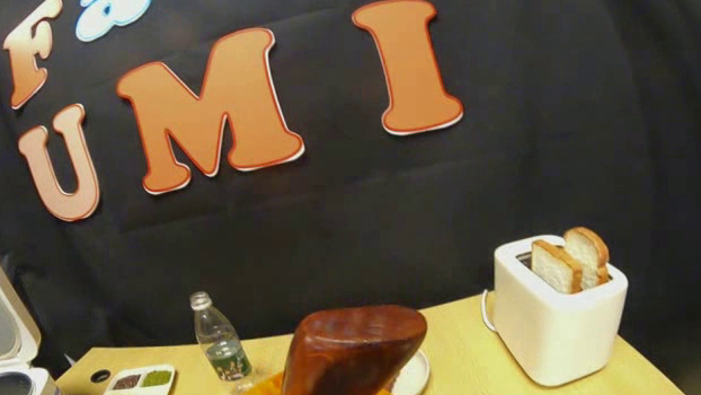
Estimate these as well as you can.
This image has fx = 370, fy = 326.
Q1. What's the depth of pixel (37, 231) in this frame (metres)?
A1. 0.773 metres or so.

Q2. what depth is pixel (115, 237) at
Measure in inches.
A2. It's 29.1 inches away.

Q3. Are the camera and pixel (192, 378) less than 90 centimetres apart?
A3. yep

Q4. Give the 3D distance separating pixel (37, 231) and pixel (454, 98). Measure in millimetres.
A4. Just about 1192 millimetres.

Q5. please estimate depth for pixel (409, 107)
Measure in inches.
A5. Its depth is about 26.4 inches.

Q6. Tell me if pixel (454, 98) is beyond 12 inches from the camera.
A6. yep

